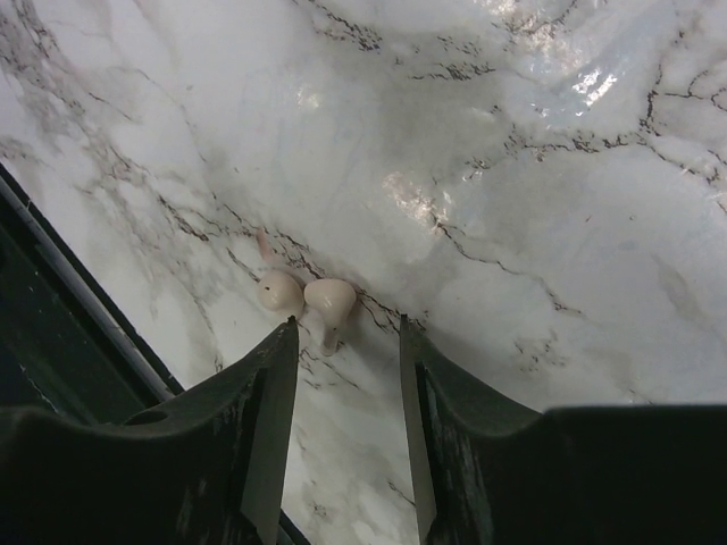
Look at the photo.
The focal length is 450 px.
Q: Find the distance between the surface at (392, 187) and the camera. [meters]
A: I'd say 0.145 m.
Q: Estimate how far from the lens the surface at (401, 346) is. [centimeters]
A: About 14.5 cm.
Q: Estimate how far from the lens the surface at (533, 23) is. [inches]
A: 4.6 in from the camera.
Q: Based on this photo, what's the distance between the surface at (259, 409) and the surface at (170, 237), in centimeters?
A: 12.3 cm or so.
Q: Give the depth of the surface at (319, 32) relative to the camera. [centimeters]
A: Somewhere near 14.3 cm.
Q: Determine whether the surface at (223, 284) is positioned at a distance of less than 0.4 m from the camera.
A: yes
